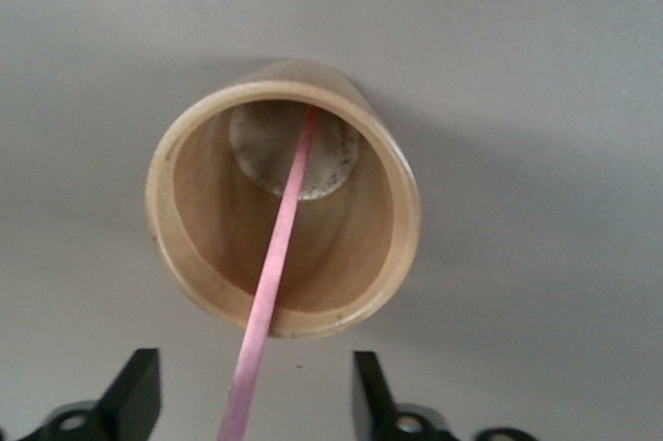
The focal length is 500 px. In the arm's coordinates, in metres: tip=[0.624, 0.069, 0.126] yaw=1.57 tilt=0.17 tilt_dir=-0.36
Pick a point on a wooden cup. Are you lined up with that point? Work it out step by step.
Wooden cup: at (186, 230)
Spot straight below the gripper: (259, 375)
Gap right in the image ≈ -0.025 m
Gap up in the image ≈ 0.045 m
Image right, in the arm's axes = (cos(yaw), sin(yaw)) = (cos(1.57), sin(1.57)) = (0.001, 1.000)
Image up, in the arm's axes = (-sin(yaw), cos(yaw)) = (-1.000, 0.001)
Move = gap right × image right + gap up × image up = -0.025 × (0.001, 1.000) + 0.045 × (-1.000, 0.001) = (-0.045, -0.025) m
New position = tip + move = (0.624, 0.069) + (-0.045, -0.025) = (0.579, 0.044) m
Length of the move = √((-0.045)² + (-0.025)²) = 0.051 m
Lined up (within 0.02 m)? 0.051 ≥ 0.02, so no
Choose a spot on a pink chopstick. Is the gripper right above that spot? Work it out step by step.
Pink chopstick: at (277, 256)
Spot straight below the gripper: (259, 375)
Gap right in the image ≈ 0.004 m
Gap up in the image ≈ 0.032 m
Image right, in the arm's axes = (cos(yaw), sin(yaw)) = (cos(1.57), sin(1.57)) = (0.001, 1.000)
Image up, in the arm's axes = (-sin(yaw), cos(yaw)) = (-1.000, 0.001)
Move = gap right × image right + gap up × image up = 0.004 × (0.001, 1.000) + 0.032 × (-1.000, 0.001) = (-0.032, 0.004) m
New position = tip + move = (0.624, 0.069) + (-0.032, 0.004) = (0.592, 0.073) m
Length of the move = √((-0.032)² + 0.004²) = 0.032 m
Lined up (within 0.02 m)? 0.032 ≥ 0.02, so no
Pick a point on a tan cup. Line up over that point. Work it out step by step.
Tan cup: at (340, 249)
Spot straight below the gripper: (259, 375)
Gap right in the image ≈ 0.028 m
Gap up in the image ≈ 0.023 m
Image right, in the arm's axes = (cos(yaw), sin(yaw)) = (cos(1.57), sin(1.57)) = (0.001, 1.000)
Image up, in the arm's axes = (-sin(yaw), cos(yaw)) = (-1.000, 0.001)
Move = gap right × image right + gap up × image up = 0.028 × (0.001, 1.000) + 0.023 × (-1.000, 0.001) = (-0.023, 0.028) m
New position = tip + move = (0.624, 0.069) + (-0.023, 0.028) = (0.601, 0.097) m
Length of the move = √((-0.023)² + 0.028²) = 0.036 m
Already lined up (within 0.02 m)? 0.036 ≥ 0.02, so no
